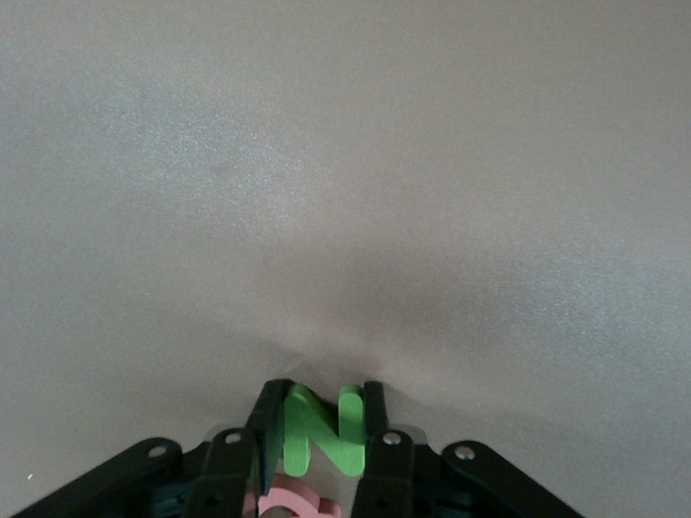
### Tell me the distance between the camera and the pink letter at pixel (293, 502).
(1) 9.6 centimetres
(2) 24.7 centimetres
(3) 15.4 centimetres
3

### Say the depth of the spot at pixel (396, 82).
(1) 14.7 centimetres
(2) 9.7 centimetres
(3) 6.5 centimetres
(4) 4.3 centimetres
1

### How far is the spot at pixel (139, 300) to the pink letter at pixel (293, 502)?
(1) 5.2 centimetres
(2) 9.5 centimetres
2

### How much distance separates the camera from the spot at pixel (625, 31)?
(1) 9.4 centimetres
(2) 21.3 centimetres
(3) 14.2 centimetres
3

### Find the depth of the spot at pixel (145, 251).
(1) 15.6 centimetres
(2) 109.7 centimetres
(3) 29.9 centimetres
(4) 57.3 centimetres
1

